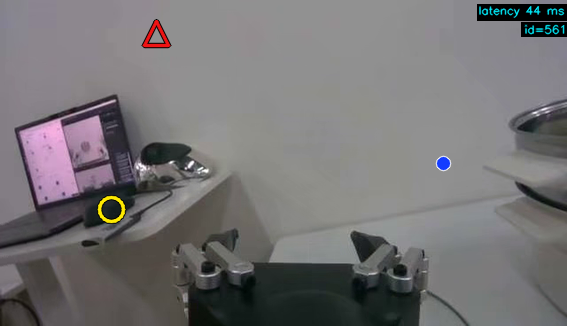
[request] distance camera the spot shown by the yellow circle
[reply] 20.7 inches
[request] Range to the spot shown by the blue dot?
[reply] 25.8 inches
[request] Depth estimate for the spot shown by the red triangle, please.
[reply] 27.7 inches
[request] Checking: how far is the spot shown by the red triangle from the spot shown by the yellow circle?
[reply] 17.2 inches
